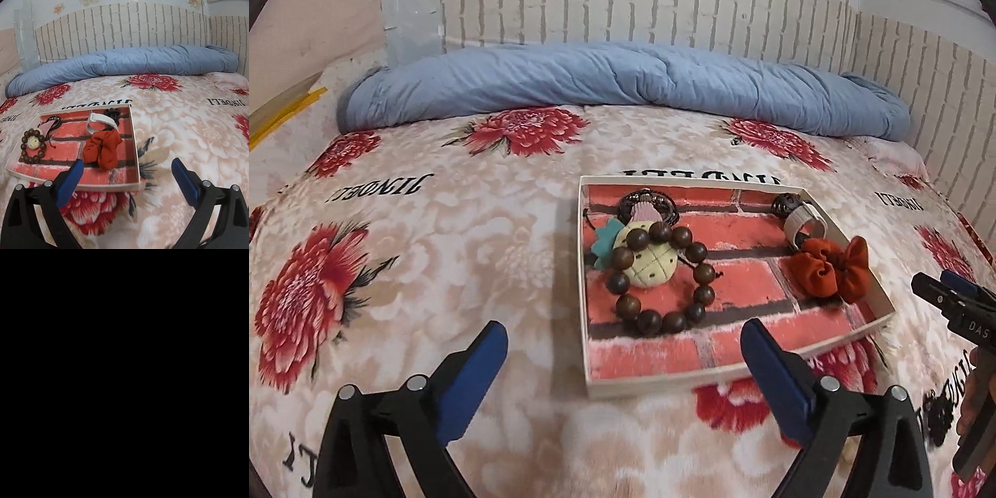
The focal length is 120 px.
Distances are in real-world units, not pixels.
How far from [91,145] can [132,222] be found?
16.0cm

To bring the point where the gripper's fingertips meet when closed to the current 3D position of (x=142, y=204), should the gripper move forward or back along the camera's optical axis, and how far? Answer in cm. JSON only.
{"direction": "forward", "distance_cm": 3.3}

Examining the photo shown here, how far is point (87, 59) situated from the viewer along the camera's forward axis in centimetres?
65.0

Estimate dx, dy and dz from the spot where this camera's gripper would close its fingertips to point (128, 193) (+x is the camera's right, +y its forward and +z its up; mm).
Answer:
(2, 52, -83)

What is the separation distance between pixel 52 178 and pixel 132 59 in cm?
69.0

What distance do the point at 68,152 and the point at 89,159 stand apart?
3.18 inches

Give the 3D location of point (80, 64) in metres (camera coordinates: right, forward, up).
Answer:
(-0.280, 0.634, 0.380)

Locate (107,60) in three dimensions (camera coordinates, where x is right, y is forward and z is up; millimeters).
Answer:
(-107, 639, 390)

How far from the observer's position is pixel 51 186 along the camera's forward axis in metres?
0.07

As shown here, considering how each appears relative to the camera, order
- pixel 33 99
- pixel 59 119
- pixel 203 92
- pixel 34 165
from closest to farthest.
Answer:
pixel 34 165 < pixel 59 119 < pixel 203 92 < pixel 33 99

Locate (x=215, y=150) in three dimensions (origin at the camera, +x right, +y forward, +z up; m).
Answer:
(0.214, 0.213, -0.060)

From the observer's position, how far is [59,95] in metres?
0.54

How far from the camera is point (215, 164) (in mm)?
185

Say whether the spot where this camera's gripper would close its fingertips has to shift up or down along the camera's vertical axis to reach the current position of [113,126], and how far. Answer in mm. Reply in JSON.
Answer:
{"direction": "up", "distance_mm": 34}

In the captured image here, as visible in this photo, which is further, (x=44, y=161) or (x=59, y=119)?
(x=59, y=119)

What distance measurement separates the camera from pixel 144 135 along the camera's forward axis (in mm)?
284

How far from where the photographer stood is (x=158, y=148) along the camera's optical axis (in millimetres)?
246

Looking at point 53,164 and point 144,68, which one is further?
point 144,68

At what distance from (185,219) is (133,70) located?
69.7cm

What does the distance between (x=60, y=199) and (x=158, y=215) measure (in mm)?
156

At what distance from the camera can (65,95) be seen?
517 mm

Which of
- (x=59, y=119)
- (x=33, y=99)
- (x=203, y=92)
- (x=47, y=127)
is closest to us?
(x=47, y=127)

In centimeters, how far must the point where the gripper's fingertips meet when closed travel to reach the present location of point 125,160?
10.6

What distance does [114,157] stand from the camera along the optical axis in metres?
0.20

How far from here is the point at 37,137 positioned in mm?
244

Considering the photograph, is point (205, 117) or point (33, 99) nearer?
point (205, 117)

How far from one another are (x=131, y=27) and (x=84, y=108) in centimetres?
94.8
